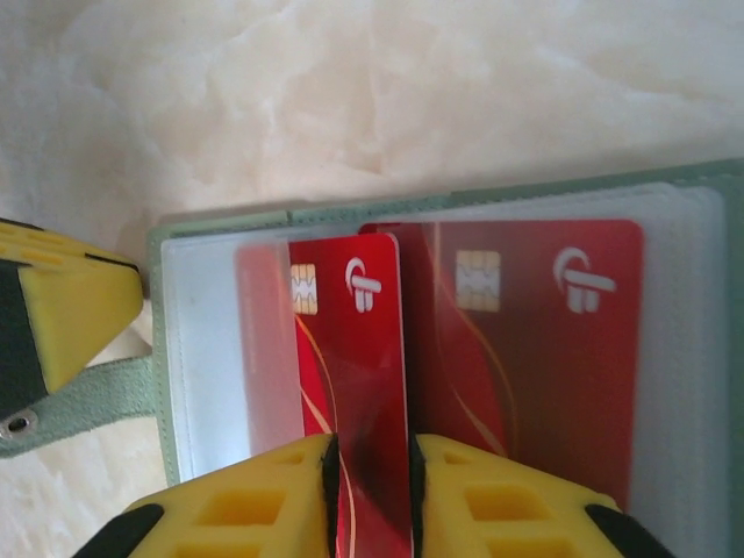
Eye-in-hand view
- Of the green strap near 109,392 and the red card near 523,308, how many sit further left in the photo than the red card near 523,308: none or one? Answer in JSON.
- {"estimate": "one"}
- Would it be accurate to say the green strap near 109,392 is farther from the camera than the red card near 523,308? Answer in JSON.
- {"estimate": "yes"}
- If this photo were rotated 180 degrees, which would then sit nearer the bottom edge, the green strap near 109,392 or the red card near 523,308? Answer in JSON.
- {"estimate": "the red card"}
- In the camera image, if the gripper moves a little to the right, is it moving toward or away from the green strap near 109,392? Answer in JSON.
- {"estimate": "away from"}
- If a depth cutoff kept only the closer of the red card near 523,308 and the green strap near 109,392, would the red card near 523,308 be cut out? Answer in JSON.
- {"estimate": "no"}
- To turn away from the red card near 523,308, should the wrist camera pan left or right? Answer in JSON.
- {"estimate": "left"}
